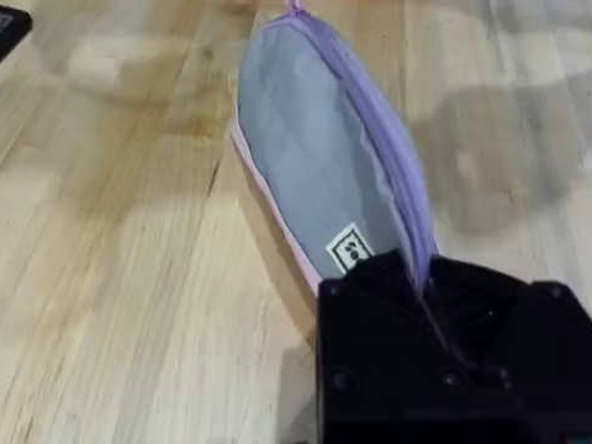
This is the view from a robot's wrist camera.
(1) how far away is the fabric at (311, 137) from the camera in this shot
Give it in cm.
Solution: 22cm.
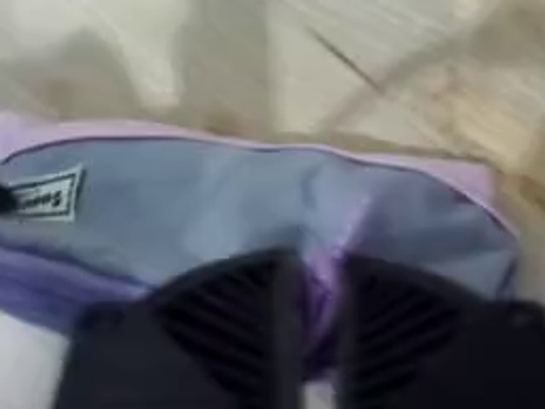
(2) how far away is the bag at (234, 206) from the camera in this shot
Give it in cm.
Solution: 24cm.
